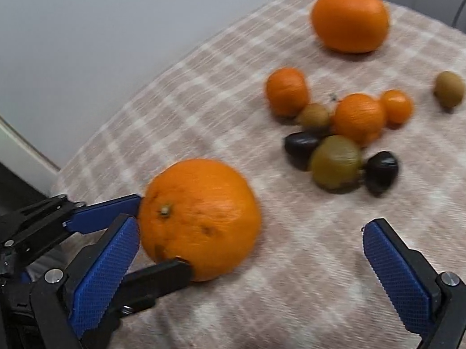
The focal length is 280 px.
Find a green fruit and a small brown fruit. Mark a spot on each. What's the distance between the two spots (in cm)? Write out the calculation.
Green fruit: at (335, 162), depth: about 15.9 cm
Small brown fruit: at (449, 88), depth: about 16.5 cm
Offset across the image: about 11.2 cm
Depth offset = 16.5 - 15.9 = 0.6 cm
Distance = sqrt(offset across the image^2 + depth offset^2) = sqrt(11.2^2 + 0.6^2) = 11.2 cm
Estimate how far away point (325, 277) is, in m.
0.138
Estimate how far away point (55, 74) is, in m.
0.243
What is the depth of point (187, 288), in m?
0.155
